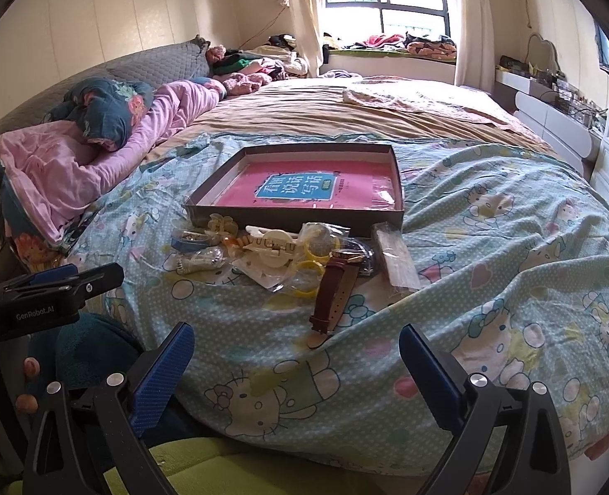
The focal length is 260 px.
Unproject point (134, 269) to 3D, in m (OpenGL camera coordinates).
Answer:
(-0.250, -0.030, -0.313)

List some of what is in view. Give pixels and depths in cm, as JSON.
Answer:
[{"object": "shallow dark box", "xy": [282, 218], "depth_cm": 31.4}, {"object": "brown-strap watch", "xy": [333, 293], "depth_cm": 20.8}, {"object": "Hello Kitty cover", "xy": [485, 273], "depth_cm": 22.0}, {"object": "pink booklet", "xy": [299, 188], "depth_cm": 40.2}, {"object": "small blue box", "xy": [188, 242], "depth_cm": 31.6}]

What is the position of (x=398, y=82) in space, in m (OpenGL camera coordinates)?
(0.585, 1.022, -1.257)

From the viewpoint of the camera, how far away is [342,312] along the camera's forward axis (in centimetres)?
22.7

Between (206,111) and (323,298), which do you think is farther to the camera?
(206,111)

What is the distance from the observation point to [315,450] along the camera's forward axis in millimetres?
170

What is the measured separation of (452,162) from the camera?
1.348 ft

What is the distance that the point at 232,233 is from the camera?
0.328m

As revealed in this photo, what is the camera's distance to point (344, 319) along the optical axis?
22.5cm

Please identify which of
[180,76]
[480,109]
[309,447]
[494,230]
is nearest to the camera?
[309,447]

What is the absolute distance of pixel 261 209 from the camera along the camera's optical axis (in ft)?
1.018

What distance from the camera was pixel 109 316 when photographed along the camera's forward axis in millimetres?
282

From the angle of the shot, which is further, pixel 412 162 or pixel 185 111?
pixel 185 111

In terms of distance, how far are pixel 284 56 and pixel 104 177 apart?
2.201 metres

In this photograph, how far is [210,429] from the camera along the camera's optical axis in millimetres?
214

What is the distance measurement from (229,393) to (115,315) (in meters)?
0.217

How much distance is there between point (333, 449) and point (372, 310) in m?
0.133

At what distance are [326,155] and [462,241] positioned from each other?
30.3 centimetres
